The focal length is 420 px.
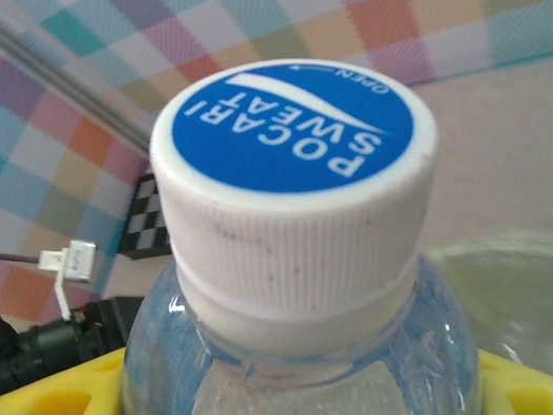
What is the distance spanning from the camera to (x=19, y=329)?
2.554ft

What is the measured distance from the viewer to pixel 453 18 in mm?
578

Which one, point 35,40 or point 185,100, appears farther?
point 35,40

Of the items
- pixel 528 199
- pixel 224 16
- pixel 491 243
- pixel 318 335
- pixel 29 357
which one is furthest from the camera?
pixel 224 16

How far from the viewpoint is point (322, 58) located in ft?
2.281

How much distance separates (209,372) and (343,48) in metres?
0.674

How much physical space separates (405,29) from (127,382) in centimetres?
65.1

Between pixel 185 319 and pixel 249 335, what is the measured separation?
16 mm

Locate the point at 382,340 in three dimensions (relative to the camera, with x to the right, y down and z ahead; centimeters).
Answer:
(1.7, 2.2, 6.7)

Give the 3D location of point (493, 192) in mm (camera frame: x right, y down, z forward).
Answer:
(284, -19, 532)

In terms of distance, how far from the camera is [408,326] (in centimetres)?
7.0

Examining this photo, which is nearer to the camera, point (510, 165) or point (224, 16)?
point (510, 165)

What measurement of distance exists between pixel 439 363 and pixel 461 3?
61.8 cm

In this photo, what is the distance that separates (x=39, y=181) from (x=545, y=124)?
2.881 feet

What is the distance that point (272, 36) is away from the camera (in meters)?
0.676

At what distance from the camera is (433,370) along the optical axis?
0.219 feet

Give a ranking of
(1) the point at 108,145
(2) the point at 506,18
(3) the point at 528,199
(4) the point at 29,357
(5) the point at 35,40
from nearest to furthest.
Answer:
(4) the point at 29,357, (3) the point at 528,199, (2) the point at 506,18, (5) the point at 35,40, (1) the point at 108,145

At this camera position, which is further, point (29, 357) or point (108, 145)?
point (108, 145)

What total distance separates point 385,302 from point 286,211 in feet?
0.081

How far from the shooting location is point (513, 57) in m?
0.612

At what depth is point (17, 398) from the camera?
0.228 ft

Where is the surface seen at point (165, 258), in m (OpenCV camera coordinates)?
(-0.214, 0.098, 0.806)

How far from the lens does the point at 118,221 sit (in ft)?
3.211
